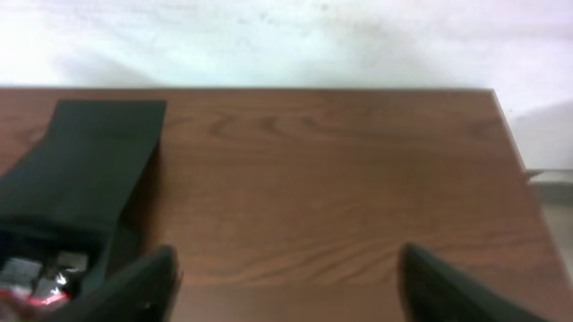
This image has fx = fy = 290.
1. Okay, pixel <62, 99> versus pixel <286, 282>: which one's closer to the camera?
pixel <286, 282>
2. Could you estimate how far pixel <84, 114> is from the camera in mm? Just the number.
523
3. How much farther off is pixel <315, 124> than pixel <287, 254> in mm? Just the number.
97
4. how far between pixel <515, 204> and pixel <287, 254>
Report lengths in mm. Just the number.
389
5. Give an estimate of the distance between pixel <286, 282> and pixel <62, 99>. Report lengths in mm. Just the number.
523
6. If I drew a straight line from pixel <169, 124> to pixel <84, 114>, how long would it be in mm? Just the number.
157
